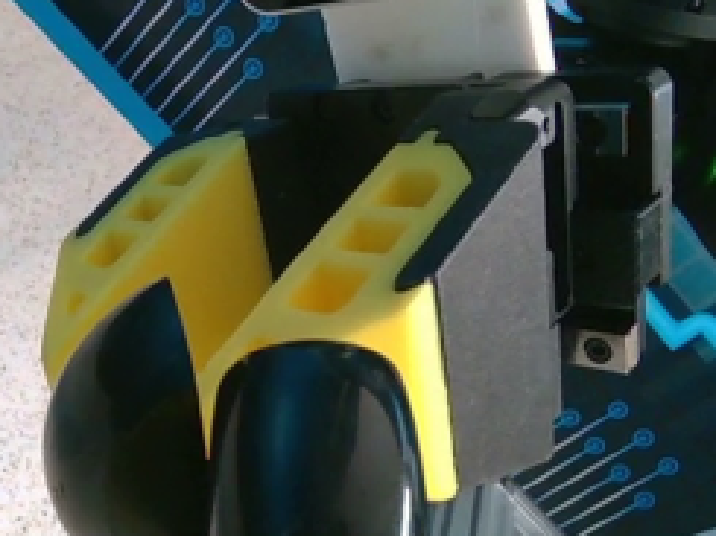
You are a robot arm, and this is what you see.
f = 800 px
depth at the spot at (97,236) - 15.1 cm
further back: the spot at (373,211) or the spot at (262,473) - the spot at (373,211)
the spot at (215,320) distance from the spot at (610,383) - 62.8 cm
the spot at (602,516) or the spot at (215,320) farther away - the spot at (602,516)
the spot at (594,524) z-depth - 77.1 cm
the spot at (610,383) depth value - 72.3 cm
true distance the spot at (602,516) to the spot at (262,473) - 77.3 cm
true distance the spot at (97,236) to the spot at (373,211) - 5.9 cm
